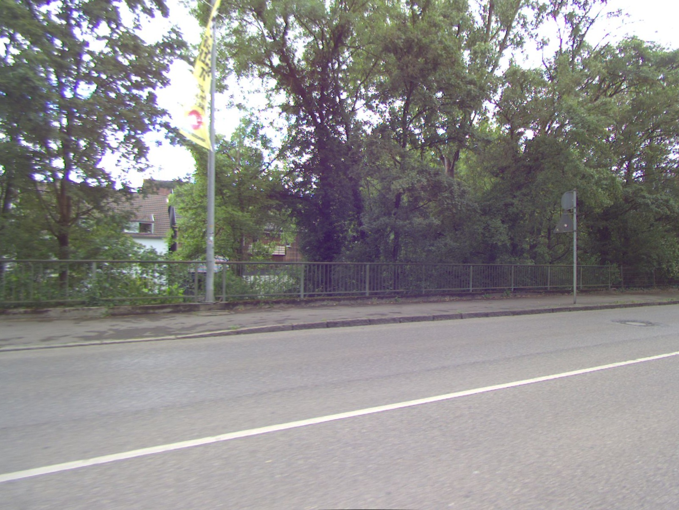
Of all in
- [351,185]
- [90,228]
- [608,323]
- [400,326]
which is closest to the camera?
[400,326]

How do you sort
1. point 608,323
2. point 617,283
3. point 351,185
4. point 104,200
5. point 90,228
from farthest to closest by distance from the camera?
1. point 617,283
2. point 351,185
3. point 90,228
4. point 104,200
5. point 608,323

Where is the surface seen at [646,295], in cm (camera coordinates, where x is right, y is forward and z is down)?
(1192, 1540, 151)

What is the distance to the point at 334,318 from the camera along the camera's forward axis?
8.97m

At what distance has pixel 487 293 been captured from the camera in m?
14.9

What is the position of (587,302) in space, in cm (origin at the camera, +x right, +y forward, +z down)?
(799, 1293, 147)

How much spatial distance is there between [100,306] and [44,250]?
9.72ft

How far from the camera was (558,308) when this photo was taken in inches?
480

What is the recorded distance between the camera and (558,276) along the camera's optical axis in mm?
17010

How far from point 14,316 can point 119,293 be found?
237 centimetres

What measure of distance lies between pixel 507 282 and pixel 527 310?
4765 millimetres

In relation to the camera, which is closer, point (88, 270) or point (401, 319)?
point (401, 319)

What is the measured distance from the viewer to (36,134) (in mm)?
9088

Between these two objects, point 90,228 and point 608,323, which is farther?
point 90,228

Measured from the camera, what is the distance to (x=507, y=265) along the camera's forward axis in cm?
1649

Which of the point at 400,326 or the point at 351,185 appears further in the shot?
the point at 351,185

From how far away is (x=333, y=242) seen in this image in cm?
1800

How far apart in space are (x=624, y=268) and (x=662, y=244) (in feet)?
6.64

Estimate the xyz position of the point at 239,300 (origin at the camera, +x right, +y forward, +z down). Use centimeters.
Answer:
(-259, 1109, 114)

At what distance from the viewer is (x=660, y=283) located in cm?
1997

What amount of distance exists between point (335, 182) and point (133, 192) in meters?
8.03

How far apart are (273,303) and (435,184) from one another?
21.0ft

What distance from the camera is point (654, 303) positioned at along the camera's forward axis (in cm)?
1388
